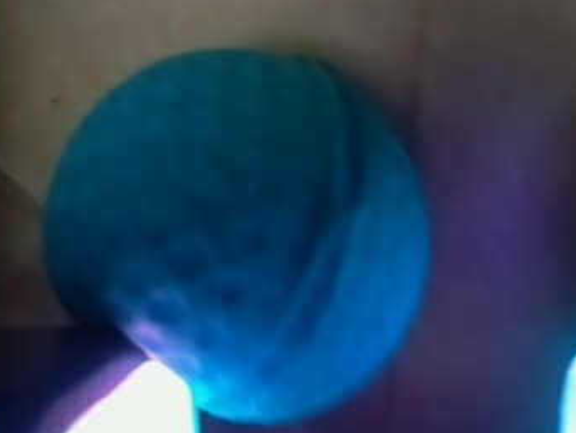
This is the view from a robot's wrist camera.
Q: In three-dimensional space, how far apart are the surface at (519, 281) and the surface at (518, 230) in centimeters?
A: 0.9 cm
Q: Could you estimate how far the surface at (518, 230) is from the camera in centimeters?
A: 9.0 cm
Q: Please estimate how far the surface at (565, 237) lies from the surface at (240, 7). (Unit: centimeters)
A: 6.6 cm
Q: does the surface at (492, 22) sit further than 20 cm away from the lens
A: No
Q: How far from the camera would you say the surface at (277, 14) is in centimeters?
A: 8.6 cm
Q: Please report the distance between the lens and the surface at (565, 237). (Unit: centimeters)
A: 8.9 cm
